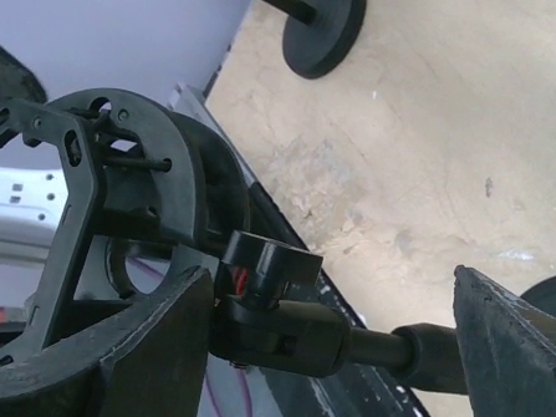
* **camera depth of point [463, 29] (centimeters):** 38.3
* **more distant: point [80, 34] or point [513, 182]:** point [80, 34]
* **dist point [80, 34] to point [157, 61] (centimeters):** 9.6
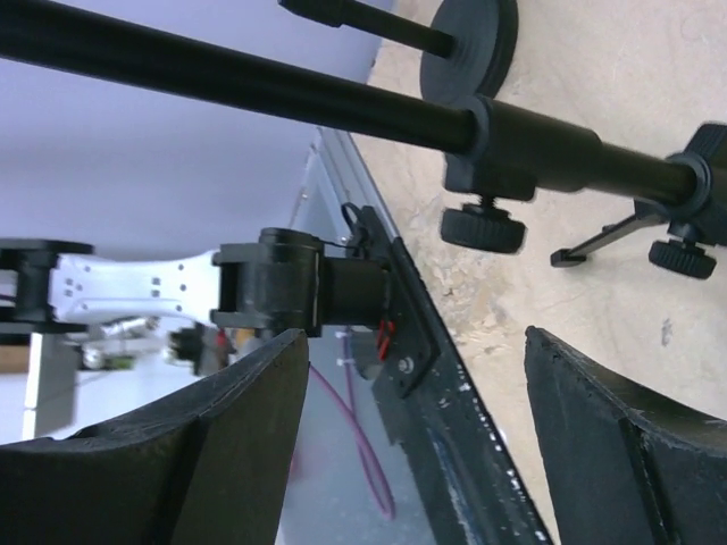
* **camera depth of point [669, 23] (centimeters):** 22.9
* **more distant: point [191, 160] or point [412, 150]:** point [191, 160]
* **dist point [669, 23] to point [412, 150] (centimeters):** 25.1
